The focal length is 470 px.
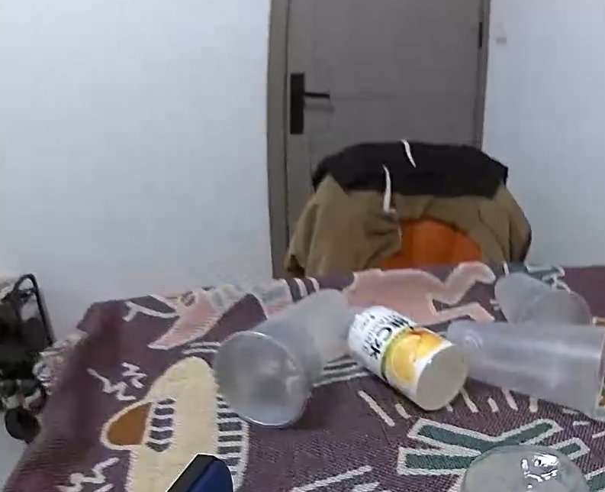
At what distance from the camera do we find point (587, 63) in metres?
1.188

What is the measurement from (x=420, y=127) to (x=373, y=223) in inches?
33.78

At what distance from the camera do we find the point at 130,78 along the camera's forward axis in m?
1.654

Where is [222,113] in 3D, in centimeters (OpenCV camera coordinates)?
(-32.4, -50.8, 175.1)

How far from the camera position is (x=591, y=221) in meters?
1.228

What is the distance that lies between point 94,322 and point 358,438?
0.343 m

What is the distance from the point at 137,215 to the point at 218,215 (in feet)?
1.090

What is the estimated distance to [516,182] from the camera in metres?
1.655

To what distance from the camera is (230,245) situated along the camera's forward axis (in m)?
1.899

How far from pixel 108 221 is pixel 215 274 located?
1.650ft

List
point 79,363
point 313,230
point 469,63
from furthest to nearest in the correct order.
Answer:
point 469,63, point 313,230, point 79,363

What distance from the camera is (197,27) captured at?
1.639 metres

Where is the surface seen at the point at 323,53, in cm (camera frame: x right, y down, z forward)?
(4.7, -75.1, 173.2)

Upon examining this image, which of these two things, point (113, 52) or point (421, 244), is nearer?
point (421, 244)

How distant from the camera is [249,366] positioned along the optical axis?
1.268 ft

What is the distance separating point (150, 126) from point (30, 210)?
610mm

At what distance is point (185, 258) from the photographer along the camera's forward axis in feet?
6.178

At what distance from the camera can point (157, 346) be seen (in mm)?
543

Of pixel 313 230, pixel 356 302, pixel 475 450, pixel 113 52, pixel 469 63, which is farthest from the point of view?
pixel 469 63

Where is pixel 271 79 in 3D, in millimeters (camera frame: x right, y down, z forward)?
(-146, -638, 1735)

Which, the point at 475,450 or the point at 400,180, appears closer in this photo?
the point at 475,450

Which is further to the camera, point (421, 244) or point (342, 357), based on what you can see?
point (421, 244)

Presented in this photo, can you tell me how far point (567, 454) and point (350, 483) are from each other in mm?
180
